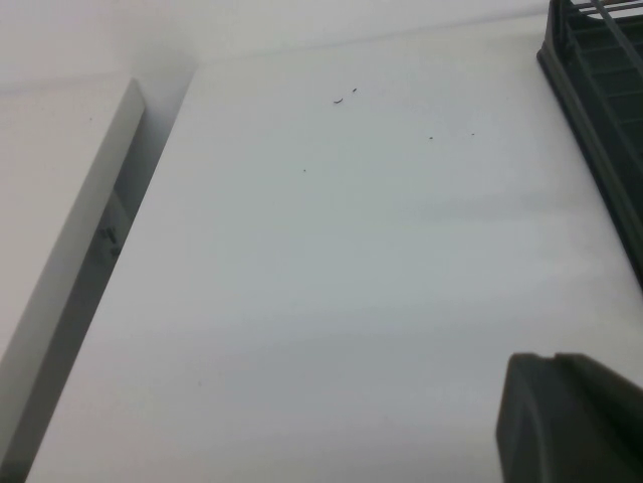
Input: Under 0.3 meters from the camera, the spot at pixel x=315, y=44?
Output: No
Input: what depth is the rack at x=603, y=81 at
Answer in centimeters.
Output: Its depth is about 47.7 centimeters.
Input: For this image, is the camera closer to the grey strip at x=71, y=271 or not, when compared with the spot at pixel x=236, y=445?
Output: No
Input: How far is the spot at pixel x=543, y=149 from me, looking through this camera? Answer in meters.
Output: Its depth is about 0.455 meters.
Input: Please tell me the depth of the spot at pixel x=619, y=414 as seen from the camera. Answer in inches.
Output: 3.6 inches or so.
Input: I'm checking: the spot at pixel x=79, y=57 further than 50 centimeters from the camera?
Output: Yes
